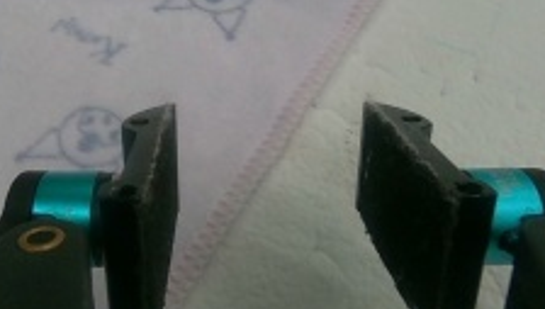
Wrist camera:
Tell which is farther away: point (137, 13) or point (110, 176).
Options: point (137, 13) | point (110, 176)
point (137, 13)
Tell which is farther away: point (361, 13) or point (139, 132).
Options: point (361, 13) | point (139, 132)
point (361, 13)
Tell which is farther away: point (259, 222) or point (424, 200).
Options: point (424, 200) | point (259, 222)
point (259, 222)
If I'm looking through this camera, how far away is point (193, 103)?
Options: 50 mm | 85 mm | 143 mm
143 mm
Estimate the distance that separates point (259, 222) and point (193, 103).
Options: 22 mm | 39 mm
39 mm
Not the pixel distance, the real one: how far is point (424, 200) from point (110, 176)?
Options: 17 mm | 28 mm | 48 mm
48 mm
